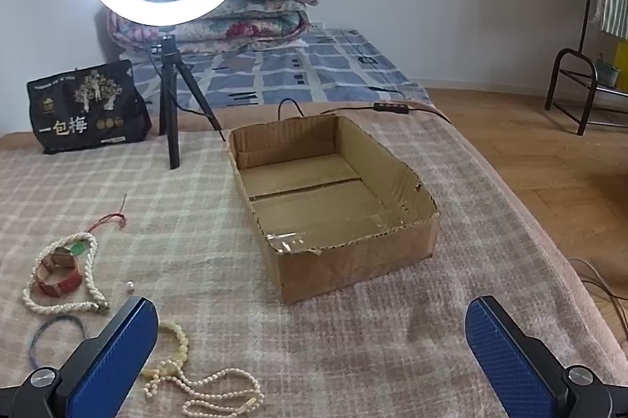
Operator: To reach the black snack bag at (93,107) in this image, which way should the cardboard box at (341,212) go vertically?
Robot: up
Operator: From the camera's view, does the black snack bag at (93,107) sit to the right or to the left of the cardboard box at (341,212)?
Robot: left
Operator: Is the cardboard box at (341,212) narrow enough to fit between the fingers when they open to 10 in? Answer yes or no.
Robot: yes
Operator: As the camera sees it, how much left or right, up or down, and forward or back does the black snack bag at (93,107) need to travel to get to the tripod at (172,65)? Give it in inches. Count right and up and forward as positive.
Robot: +6.8, +1.8, -1.7
